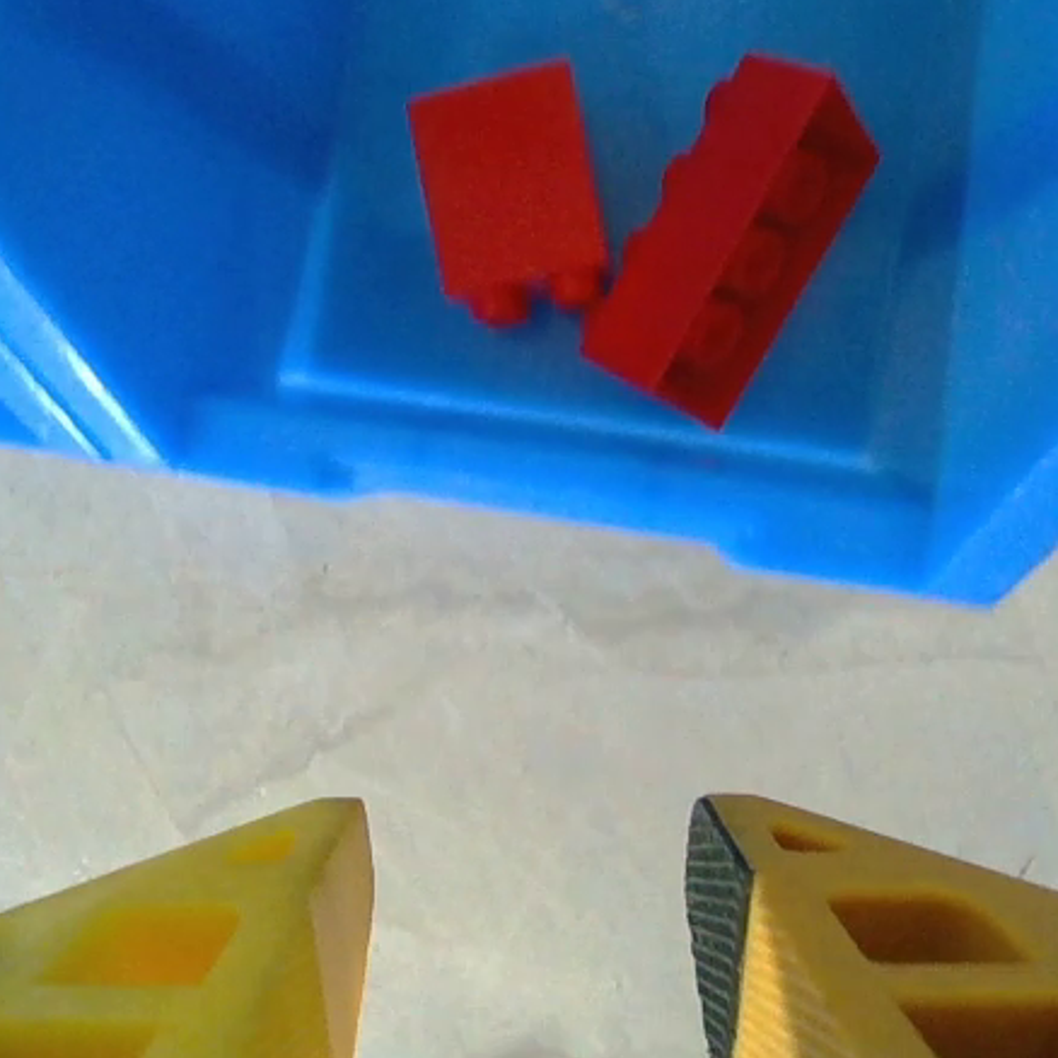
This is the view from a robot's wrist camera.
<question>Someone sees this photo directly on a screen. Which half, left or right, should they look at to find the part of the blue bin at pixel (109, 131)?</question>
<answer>Left.</answer>
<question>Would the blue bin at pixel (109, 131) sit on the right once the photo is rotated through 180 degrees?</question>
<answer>Yes.</answer>
